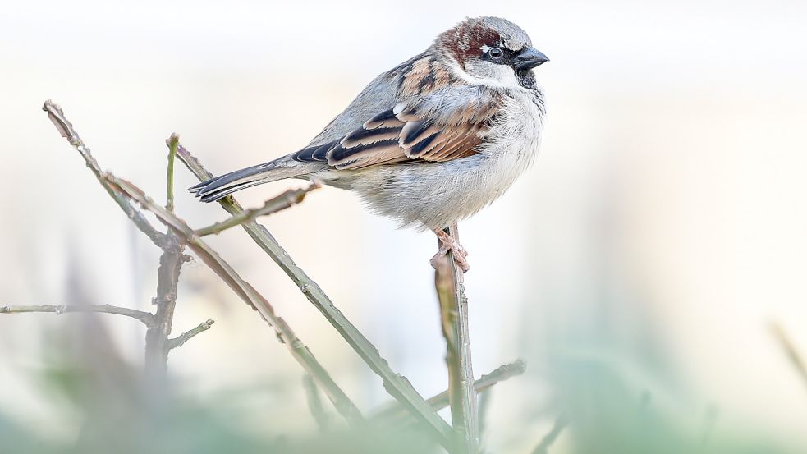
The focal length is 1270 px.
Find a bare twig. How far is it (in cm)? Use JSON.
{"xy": [332, 314], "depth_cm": 51.9}
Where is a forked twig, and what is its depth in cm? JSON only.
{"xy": [205, 254], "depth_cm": 47.3}
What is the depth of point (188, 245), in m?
0.474
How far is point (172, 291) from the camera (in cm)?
45.5
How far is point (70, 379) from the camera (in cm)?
39.5
